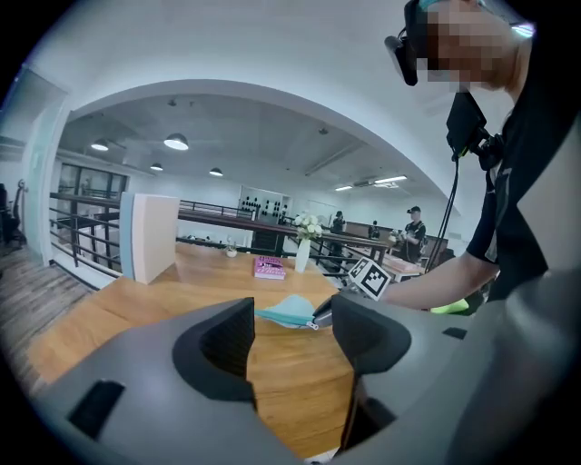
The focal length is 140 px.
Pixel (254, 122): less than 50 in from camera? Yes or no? no
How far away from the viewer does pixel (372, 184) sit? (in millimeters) 4250 mm
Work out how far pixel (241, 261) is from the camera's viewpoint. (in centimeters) 81.3 cm
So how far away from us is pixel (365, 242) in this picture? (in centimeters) 136.7 cm
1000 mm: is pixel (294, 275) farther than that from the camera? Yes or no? no
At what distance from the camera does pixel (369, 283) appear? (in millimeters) 255 mm
